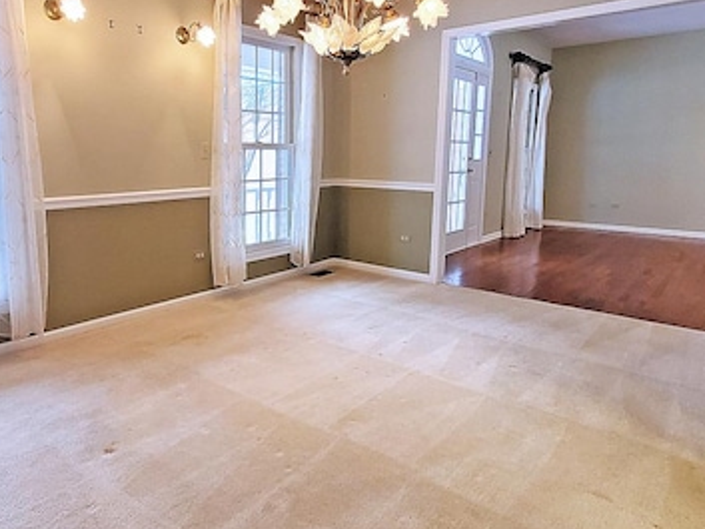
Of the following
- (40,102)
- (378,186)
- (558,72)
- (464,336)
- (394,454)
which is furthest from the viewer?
(558,72)

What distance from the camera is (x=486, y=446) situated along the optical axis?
2451 mm

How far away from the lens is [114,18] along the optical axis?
3.25 metres

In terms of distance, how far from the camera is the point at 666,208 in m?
8.74

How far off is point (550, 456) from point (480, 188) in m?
5.37

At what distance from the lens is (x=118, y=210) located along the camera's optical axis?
3.49 meters

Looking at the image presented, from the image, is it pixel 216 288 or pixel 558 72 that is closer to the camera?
pixel 216 288

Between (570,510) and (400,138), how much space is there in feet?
12.5

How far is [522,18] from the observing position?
450cm

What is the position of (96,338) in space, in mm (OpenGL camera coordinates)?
(-1745, -502, -3306)

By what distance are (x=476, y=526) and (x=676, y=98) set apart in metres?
8.34

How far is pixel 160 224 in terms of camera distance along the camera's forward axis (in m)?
3.82

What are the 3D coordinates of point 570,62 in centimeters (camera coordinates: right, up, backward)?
(335, 326, -910)

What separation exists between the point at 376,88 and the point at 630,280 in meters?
3.13

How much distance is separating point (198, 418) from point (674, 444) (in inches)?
83.4

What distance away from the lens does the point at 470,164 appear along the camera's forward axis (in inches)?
276

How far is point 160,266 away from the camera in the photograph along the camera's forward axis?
3878 millimetres

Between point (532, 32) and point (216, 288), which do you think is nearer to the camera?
point (216, 288)

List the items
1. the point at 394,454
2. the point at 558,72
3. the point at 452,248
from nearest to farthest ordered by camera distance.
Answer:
the point at 394,454, the point at 452,248, the point at 558,72

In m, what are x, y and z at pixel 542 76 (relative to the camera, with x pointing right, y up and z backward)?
(2.75, 2.87, -8.52)

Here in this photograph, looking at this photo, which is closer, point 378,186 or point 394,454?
point 394,454

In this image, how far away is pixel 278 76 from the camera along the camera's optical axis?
4830 mm

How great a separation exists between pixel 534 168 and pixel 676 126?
1.88 metres
